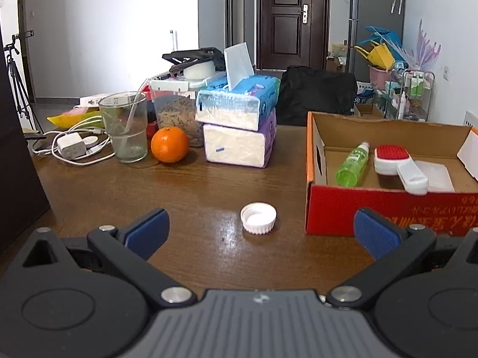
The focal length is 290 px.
Numbering them 1 and 2 from the left in this photo, which gets number 1, the white bottle cap seen at 258,217 or the green spray bottle seen at 353,164?
Answer:
the white bottle cap
Does the white bottle cap seen at 258,217 sit sideways between the green spray bottle seen at 353,164 and the image's left edge?
Answer:
yes
